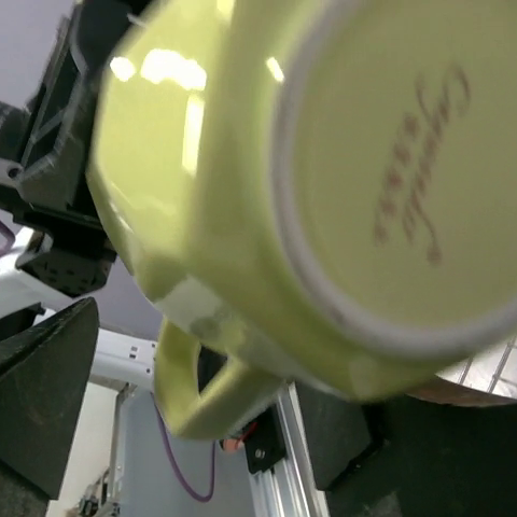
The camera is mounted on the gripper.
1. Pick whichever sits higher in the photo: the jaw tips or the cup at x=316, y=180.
the cup at x=316, y=180
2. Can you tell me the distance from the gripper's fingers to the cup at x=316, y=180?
about 10.9 centimetres
